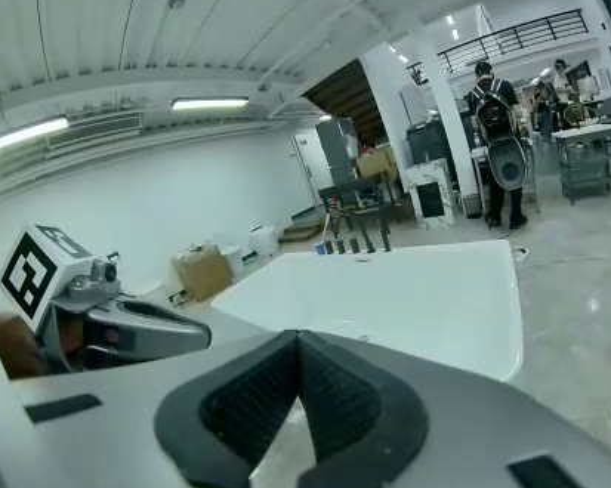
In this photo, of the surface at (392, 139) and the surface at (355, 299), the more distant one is the surface at (392, 139).
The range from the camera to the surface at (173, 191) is 3.31 metres.
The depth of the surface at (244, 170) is 4.23 metres.
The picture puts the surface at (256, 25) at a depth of 1.70 metres.
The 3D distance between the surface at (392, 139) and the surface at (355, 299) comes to 2.74 metres.
